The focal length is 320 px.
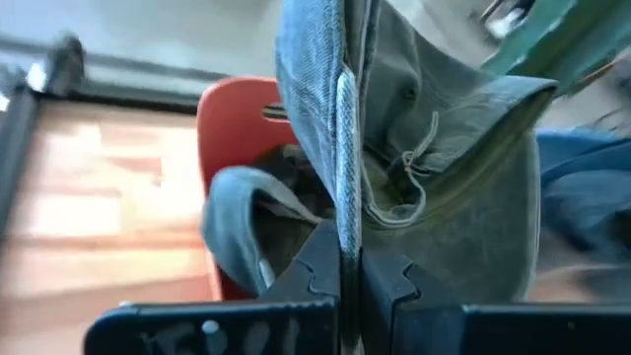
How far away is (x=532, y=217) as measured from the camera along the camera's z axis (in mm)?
172

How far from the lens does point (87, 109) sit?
0.323 meters

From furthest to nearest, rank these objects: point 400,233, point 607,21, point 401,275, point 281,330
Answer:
point 607,21, point 400,233, point 401,275, point 281,330

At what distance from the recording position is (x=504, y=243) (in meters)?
0.169

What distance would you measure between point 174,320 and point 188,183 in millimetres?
312

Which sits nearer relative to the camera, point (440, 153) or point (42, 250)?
point (440, 153)

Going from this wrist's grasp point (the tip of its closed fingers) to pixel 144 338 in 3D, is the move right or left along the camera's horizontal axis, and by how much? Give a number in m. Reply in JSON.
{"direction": "left", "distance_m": 0.030}

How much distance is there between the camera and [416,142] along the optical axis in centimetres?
17.2

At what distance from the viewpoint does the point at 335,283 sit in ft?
0.214

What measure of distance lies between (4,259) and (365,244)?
0.280 m

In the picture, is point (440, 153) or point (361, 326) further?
point (440, 153)

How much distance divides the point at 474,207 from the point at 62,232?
301mm

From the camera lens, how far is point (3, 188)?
0.245 m

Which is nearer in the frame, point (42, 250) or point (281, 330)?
point (281, 330)

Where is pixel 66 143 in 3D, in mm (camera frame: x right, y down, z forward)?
(-234, -34, 294)

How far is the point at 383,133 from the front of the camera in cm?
17.3

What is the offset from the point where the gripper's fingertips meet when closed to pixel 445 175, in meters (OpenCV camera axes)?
(0.053, -0.022, 0.048)

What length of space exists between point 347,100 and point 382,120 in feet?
0.274

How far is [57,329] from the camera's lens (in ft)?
0.718

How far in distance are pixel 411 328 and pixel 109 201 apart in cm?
30.4

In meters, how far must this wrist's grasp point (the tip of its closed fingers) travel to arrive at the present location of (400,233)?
0.043

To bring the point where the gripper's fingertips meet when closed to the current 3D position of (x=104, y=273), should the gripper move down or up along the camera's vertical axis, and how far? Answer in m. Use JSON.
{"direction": "down", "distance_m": 0.054}

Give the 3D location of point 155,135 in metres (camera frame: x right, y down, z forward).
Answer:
(-0.175, -0.048, 0.341)

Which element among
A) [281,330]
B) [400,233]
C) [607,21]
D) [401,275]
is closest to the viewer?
[281,330]

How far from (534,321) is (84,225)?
0.316 metres

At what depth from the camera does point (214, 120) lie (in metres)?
0.278

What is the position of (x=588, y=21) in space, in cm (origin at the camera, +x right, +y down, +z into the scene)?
(20.5, -12.1, 24.0)
